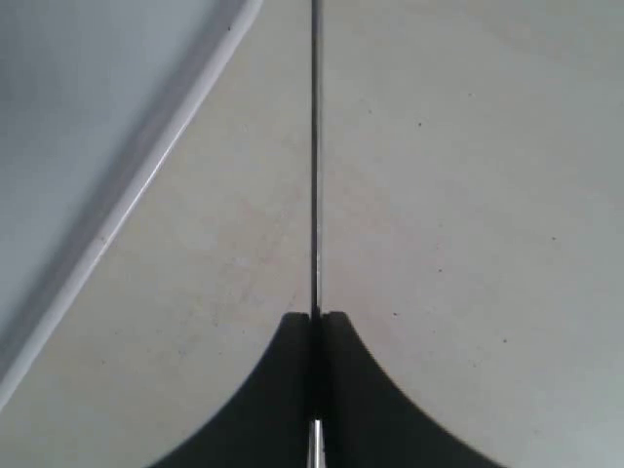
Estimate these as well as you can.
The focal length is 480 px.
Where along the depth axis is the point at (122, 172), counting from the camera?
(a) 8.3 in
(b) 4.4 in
a
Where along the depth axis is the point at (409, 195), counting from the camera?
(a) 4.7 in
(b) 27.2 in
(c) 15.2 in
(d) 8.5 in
d
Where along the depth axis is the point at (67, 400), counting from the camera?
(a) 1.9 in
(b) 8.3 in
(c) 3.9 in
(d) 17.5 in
b
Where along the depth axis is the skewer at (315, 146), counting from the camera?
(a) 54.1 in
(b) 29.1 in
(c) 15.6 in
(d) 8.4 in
d
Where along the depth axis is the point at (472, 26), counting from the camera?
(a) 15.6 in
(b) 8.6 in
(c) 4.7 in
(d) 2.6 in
b
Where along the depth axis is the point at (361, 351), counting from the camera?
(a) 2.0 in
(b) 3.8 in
b
